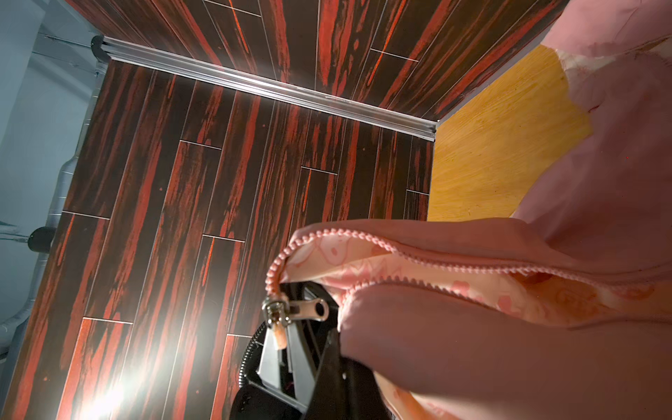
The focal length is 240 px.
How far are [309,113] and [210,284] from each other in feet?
1.76

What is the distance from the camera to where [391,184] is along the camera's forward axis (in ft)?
2.44

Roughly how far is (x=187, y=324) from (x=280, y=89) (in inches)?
25.67

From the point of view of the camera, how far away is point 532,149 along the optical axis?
1.247ft

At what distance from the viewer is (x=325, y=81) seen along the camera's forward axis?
639 millimetres

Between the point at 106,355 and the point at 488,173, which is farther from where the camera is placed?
the point at 106,355

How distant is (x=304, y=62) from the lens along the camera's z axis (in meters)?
0.58

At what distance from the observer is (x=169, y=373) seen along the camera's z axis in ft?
1.94

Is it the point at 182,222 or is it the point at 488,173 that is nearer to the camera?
the point at 488,173

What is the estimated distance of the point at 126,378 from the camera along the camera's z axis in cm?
57.6

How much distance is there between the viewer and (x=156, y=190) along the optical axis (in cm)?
62.9

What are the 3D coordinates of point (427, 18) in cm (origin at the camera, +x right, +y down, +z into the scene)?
(15.1, -31.3, 41.5)

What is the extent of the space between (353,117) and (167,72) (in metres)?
0.55

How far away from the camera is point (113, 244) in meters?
0.60

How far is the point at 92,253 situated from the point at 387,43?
2.765ft

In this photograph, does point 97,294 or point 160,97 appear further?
point 160,97

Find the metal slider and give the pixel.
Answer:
[278,309]

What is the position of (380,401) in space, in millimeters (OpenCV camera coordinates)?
(10, 48, 63)
